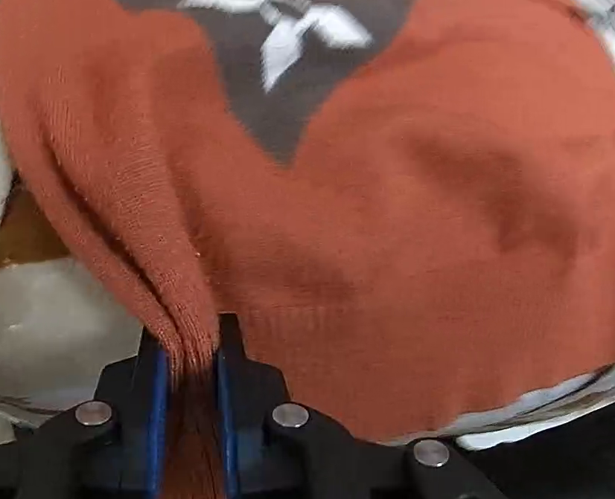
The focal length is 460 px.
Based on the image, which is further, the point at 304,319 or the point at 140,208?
the point at 304,319

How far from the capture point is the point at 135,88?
11.5 cm

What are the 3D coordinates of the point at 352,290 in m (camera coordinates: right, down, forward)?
(0.014, 0.012, 0.139)

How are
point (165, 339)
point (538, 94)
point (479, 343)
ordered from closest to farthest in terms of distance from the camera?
point (165, 339), point (479, 343), point (538, 94)

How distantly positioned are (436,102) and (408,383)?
101 mm

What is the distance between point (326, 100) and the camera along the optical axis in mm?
149

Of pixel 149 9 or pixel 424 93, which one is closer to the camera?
pixel 149 9

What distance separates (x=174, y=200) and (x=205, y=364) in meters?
0.04

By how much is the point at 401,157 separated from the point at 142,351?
0.10 meters

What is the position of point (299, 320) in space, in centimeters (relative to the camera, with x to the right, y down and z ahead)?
(-0.2, 2.1, 13.4)

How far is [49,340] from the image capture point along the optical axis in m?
0.12

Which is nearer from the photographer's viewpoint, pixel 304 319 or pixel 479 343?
pixel 304 319

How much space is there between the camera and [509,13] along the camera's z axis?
268 mm

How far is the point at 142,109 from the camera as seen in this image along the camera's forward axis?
114 mm

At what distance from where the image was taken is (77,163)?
105mm

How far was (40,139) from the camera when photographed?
10.6 centimetres

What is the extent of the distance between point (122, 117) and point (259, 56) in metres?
0.05

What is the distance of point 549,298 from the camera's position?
0.570 ft

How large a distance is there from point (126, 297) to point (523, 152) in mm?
156

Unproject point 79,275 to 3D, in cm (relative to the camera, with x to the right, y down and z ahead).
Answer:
(-6.2, 0.8, 11.6)

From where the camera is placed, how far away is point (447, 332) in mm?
154

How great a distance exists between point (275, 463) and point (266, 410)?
13 mm

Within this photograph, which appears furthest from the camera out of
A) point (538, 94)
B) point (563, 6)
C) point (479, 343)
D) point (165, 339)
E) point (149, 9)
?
point (563, 6)
